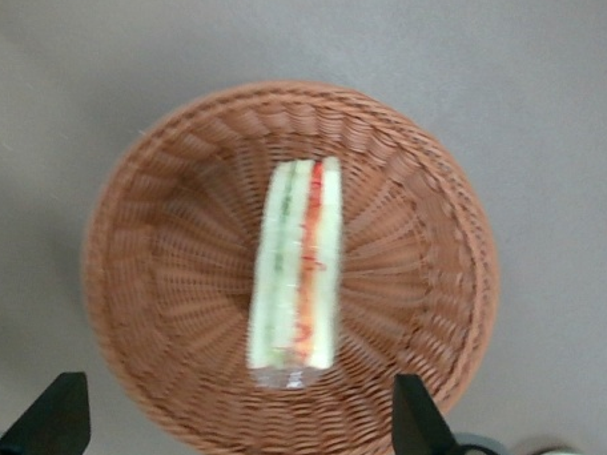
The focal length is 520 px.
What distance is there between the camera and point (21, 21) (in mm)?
381

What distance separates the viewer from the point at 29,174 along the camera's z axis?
408 mm

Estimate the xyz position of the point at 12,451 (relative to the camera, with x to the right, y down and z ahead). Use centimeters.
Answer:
(-6.4, 4.9, 11.1)

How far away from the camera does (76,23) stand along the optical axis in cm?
38.0

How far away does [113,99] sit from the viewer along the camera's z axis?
0.392m

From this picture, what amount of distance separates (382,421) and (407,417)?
287 mm

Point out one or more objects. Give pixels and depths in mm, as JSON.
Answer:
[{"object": "wedge", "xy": [298, 276], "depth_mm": 315}, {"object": "basket", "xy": [160, 290], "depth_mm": 410}]

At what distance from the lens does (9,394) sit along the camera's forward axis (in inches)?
17.89

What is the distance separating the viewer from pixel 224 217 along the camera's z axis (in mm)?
397

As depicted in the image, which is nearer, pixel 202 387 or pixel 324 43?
pixel 324 43

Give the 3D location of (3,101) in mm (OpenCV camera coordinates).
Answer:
(-238, -100, 395)

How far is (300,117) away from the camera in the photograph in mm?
356

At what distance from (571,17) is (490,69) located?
6.4cm

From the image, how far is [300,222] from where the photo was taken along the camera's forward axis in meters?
0.335

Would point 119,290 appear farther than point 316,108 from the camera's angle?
Yes

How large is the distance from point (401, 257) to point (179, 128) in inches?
7.46

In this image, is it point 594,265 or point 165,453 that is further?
point 165,453

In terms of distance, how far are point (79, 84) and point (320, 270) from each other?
0.789 feet
